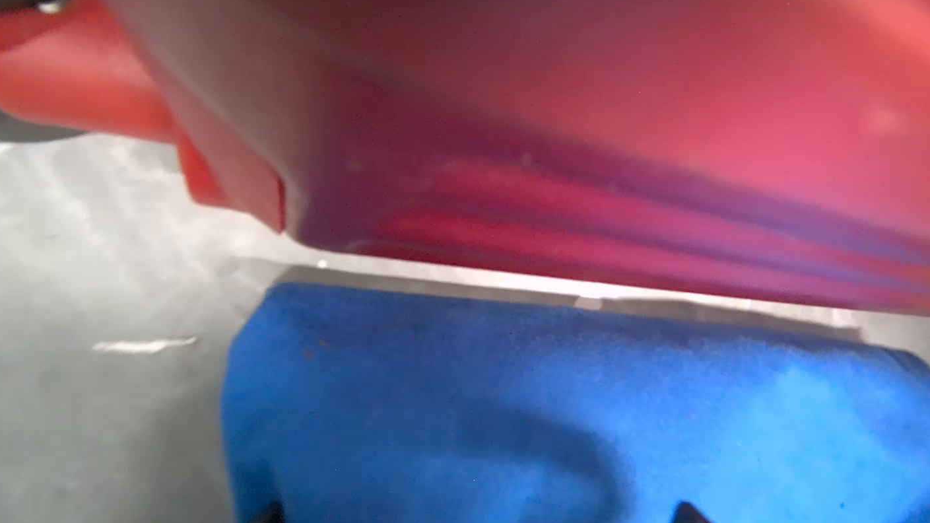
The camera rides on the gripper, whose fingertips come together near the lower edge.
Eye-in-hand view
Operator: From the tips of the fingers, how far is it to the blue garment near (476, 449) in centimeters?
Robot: 1.3cm
